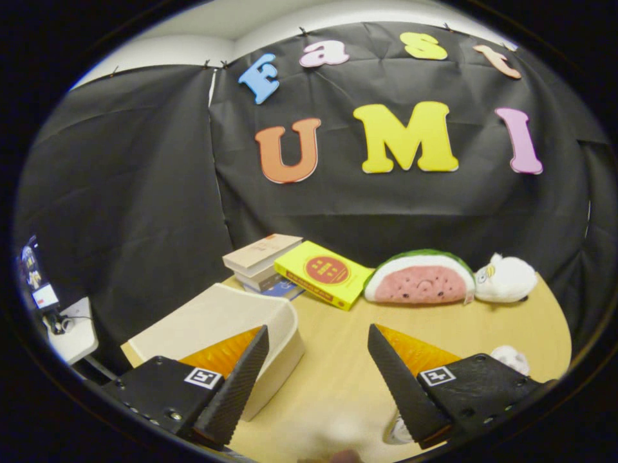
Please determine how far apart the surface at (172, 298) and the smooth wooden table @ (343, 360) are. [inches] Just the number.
33.7

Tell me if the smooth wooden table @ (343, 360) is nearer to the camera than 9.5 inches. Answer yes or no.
No

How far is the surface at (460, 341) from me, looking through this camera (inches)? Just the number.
11.1

